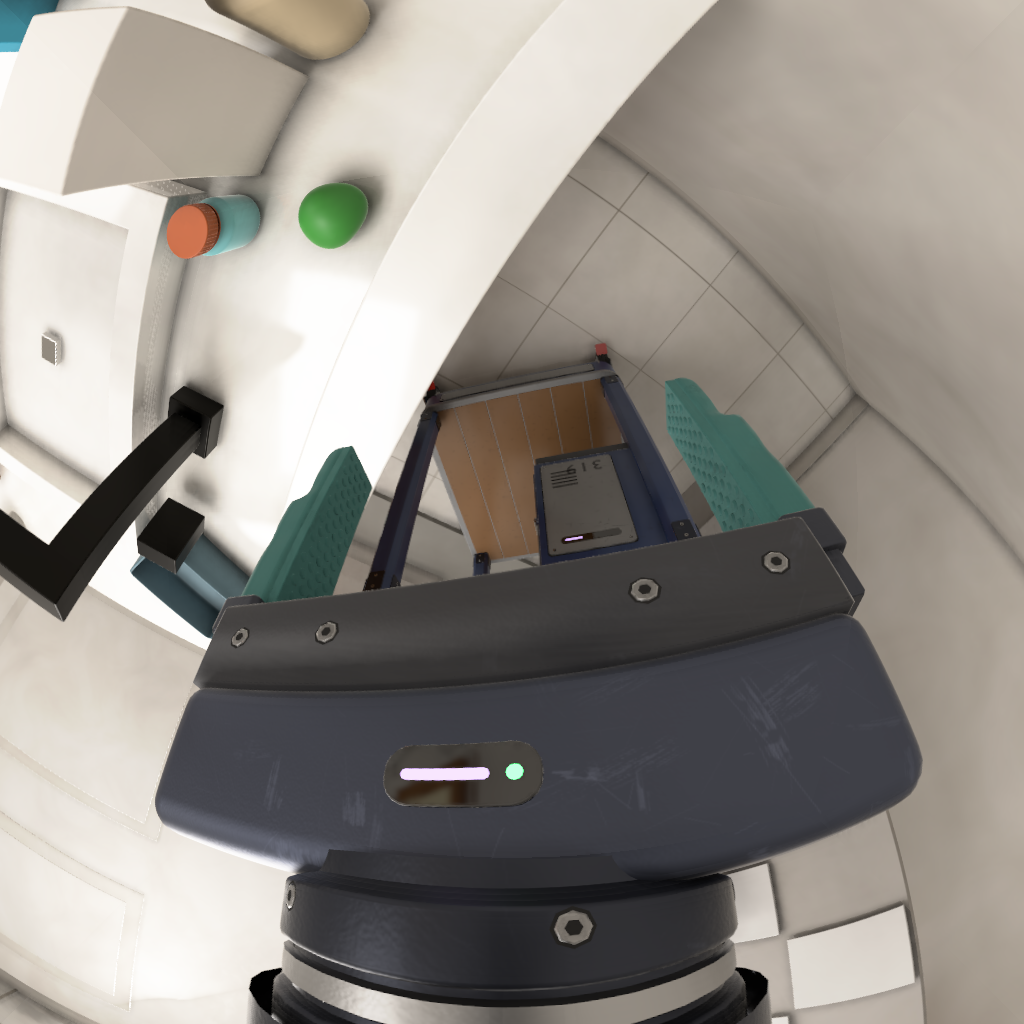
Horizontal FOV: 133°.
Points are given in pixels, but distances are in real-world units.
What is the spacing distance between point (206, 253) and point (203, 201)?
0.05 meters

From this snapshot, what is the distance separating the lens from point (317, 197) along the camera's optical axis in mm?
244

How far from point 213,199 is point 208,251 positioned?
0.04 m

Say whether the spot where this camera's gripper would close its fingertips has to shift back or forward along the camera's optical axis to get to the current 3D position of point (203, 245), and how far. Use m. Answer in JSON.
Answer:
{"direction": "forward", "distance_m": 0.079}

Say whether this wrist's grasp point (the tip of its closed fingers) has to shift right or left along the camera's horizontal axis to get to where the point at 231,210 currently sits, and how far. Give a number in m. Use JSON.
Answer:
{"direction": "left", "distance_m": 0.221}

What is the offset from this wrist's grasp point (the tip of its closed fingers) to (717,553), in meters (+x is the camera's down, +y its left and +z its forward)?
(0.033, -0.032, -0.089)

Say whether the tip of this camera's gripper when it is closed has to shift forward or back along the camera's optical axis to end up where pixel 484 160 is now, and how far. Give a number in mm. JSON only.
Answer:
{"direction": "forward", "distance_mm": 22}

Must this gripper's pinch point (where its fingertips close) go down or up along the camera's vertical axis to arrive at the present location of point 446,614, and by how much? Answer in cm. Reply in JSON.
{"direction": "down", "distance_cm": 4.2}

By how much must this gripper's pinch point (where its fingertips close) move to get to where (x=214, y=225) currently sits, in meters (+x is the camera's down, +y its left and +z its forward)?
(-0.190, 0.224, 0.078)

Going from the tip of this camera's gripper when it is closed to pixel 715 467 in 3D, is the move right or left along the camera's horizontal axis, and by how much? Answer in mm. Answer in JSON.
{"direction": "right", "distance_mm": 53}

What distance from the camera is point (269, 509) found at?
0.49 metres

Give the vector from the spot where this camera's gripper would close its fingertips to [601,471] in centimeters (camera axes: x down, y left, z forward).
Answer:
(-4.8, -16.7, 65.2)

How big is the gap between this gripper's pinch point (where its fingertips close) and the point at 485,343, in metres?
1.14

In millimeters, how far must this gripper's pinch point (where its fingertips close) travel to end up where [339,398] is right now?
158

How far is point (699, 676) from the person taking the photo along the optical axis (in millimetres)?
47

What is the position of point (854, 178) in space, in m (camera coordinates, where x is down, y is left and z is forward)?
(-0.382, -0.392, 0.288)

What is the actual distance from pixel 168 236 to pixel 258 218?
86 millimetres

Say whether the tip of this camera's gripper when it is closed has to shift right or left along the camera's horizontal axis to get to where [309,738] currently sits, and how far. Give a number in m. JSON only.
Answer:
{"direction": "left", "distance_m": 0.026}

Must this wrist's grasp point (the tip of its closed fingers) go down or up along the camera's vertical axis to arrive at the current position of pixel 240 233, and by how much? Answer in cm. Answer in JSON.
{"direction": "up", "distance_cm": 20.3}

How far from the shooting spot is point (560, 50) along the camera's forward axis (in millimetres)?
130
